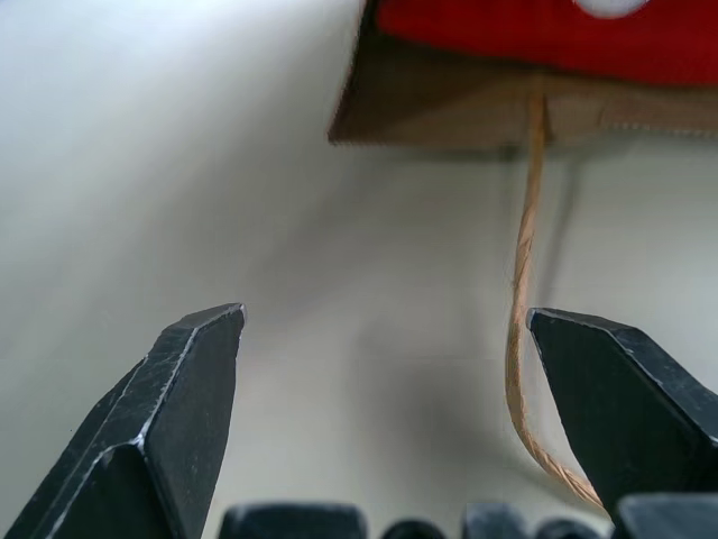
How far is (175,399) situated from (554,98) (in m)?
0.133

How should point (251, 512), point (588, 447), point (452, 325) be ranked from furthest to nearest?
1. point (452, 325)
2. point (588, 447)
3. point (251, 512)

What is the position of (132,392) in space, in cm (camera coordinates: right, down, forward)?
(-3.2, 1.8, 6.3)

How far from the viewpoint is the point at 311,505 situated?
2.05 inches

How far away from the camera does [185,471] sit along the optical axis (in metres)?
0.064

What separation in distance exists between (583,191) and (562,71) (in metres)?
0.037

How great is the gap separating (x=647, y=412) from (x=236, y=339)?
76 mm

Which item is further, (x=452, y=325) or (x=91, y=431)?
(x=452, y=325)

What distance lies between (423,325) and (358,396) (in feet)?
0.090

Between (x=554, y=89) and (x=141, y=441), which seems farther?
(x=554, y=89)

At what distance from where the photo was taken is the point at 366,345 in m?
0.125

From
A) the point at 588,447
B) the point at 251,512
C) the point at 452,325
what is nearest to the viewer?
the point at 251,512

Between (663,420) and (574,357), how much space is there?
0.023 m

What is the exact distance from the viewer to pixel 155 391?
0.206ft

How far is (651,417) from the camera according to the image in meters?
0.065

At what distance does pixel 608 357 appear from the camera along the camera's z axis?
0.074 metres

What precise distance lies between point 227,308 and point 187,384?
0.028 meters

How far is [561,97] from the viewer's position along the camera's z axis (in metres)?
0.134

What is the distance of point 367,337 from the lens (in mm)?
126

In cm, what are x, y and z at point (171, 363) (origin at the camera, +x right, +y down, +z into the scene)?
(-2.8, 1.4, 6.8)

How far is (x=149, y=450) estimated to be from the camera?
57 millimetres

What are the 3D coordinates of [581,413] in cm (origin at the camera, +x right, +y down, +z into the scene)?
(4.2, 2.7, 8.1)

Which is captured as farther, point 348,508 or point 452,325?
point 452,325
